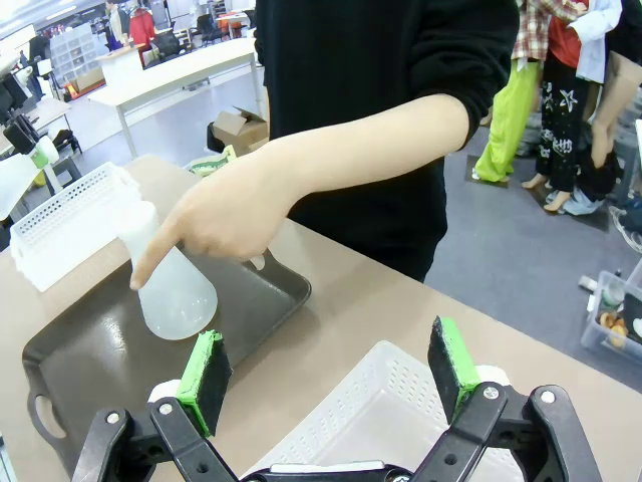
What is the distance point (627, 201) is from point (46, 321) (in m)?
2.74

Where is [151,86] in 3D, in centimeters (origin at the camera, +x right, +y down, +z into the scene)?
(-84.1, -81.0, 153.5)

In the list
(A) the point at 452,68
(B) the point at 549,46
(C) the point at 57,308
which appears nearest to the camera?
(A) the point at 452,68

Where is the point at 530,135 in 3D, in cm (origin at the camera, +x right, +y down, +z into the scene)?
(149.0, -83.1, 222.4)

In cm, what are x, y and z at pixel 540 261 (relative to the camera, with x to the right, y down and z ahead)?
(109.3, 5.3, 160.2)

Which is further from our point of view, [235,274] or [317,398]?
[235,274]

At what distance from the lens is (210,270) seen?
1.757 feet

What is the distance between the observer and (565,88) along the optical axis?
1.41m

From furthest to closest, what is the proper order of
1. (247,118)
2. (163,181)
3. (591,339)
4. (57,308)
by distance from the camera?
(247,118) > (591,339) > (163,181) > (57,308)

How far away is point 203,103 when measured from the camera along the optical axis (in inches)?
148.53

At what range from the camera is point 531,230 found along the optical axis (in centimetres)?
176.0

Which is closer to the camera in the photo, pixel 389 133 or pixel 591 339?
pixel 389 133

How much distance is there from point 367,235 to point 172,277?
0.32m

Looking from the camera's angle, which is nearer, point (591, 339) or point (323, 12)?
point (323, 12)

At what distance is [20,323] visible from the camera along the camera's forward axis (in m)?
0.48

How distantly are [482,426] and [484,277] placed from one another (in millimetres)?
1658

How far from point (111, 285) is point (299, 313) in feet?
1.01

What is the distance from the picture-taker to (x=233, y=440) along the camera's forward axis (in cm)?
34.6

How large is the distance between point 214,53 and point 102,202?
5.486ft

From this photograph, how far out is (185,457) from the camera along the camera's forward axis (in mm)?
75

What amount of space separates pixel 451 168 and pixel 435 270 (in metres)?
0.99

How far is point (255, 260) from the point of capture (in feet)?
1.75

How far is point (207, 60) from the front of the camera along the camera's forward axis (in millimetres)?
1812
